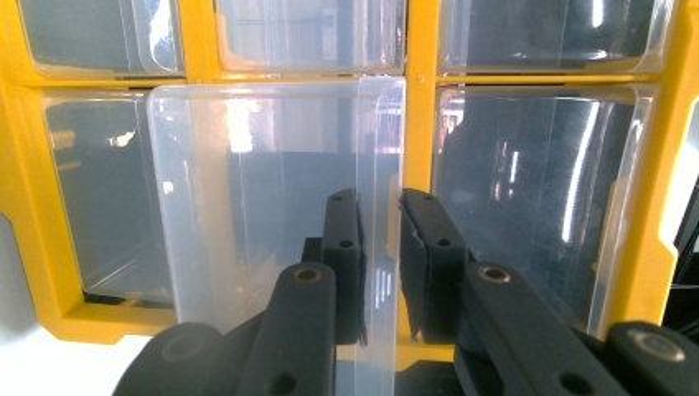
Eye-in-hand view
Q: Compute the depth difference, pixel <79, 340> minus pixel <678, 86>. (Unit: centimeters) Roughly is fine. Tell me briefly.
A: About 7 cm further away.
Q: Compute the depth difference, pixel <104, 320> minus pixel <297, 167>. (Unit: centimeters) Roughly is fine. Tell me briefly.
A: About 4 cm further away.
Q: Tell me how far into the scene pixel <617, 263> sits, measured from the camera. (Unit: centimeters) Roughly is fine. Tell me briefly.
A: Close to 15 cm.
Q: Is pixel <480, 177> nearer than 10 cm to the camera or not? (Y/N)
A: N
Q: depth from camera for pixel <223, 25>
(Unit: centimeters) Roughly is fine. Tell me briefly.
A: Somewhere near 15 cm.
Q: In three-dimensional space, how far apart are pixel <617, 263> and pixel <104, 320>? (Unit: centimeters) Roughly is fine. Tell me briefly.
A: About 25 cm apart.
